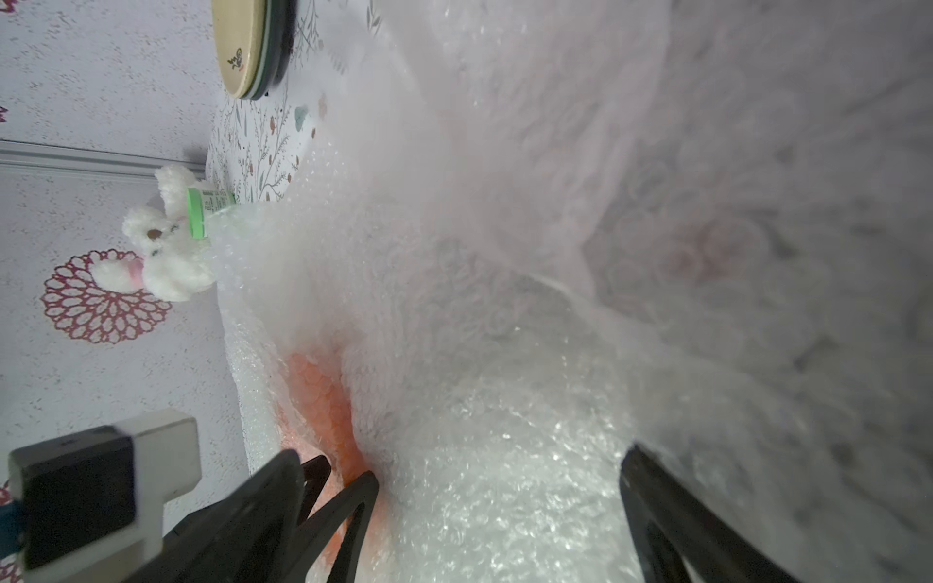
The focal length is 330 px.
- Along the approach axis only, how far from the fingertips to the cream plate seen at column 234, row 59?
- 307 millimeters.
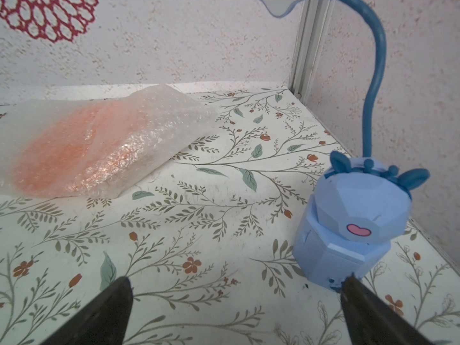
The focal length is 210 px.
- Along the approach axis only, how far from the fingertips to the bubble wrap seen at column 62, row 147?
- 164 millimeters.
